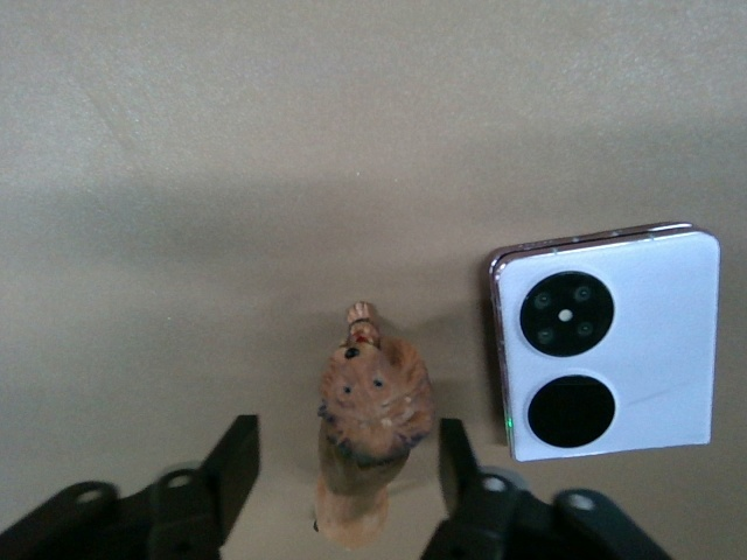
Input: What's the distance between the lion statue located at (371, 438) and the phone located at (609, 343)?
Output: 9.7 cm.
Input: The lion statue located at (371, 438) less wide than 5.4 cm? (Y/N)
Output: Y.
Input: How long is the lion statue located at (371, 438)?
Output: 7.7 cm.
